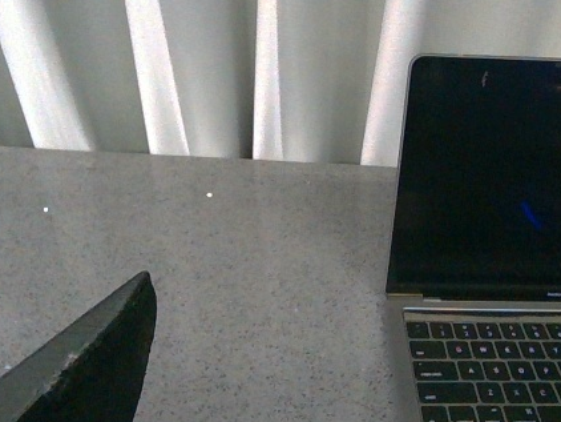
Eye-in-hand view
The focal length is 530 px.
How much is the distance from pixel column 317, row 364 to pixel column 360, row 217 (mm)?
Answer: 191 millimeters
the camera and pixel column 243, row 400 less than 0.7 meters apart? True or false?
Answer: true
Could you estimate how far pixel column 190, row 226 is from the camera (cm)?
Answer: 53.9 centimeters
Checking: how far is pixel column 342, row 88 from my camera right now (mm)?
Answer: 616 millimeters
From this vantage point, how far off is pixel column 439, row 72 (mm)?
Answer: 344 millimeters
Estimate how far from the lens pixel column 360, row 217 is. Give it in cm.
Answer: 54.8 centimeters
